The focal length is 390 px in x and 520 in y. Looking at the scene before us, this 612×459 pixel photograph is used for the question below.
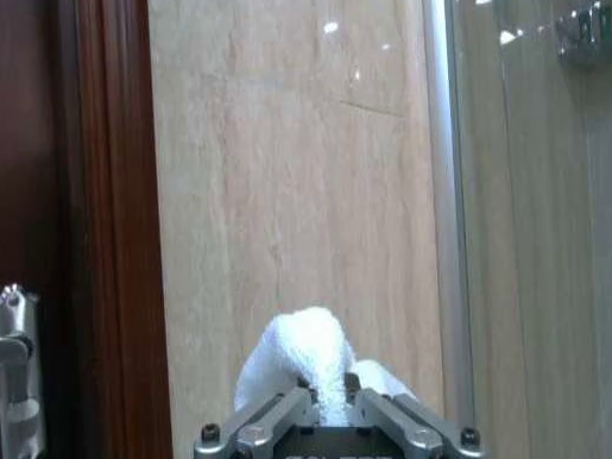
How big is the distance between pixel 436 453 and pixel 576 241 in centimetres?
56.8

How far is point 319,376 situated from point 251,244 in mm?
323

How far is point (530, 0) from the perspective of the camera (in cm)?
61.7

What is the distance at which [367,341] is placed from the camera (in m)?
0.591

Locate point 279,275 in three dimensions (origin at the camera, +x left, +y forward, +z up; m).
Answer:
(0.035, 0.509, -0.045)

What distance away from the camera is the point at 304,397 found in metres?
0.159

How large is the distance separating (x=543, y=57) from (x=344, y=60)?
30.5cm

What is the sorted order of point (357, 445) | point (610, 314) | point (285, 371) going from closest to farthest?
point (357, 445), point (285, 371), point (610, 314)

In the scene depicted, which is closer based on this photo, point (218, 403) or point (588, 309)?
point (218, 403)

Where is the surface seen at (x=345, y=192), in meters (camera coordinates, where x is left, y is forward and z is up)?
(-0.058, 0.585, 0.041)

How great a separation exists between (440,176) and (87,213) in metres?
0.563

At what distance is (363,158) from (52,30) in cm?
41.8

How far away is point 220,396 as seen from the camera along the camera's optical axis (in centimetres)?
45.0

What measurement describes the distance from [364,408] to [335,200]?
426 millimetres

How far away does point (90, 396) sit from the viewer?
0.388 metres

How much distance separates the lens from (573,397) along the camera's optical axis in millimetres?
567

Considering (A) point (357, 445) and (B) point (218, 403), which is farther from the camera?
(B) point (218, 403)

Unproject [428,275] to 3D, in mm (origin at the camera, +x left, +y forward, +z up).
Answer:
(-216, 687, -61)

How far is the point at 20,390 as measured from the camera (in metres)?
0.409

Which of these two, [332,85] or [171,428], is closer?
[171,428]

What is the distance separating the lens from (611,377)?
1.748ft

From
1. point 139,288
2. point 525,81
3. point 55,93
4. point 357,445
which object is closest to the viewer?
point 357,445

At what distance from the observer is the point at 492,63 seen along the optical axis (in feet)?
2.169
